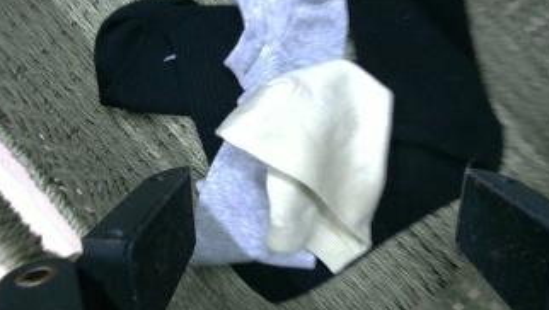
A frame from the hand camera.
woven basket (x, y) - Can't see any woven basket
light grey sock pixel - column 290, row 14
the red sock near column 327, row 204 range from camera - No red sock in this image
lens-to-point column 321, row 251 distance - 21.5 cm
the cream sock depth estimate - 18.6 cm
